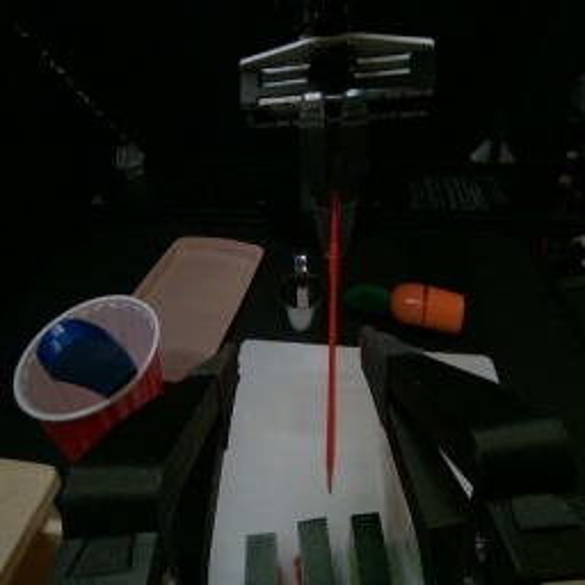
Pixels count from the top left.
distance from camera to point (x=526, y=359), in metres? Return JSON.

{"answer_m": 0.32}

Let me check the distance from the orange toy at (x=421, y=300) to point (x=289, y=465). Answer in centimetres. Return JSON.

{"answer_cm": 18}

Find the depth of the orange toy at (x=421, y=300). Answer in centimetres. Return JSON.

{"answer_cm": 36}

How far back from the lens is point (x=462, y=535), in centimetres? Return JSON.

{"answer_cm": 8}

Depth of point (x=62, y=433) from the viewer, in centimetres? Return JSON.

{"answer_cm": 22}

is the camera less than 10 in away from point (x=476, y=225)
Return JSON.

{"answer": false}

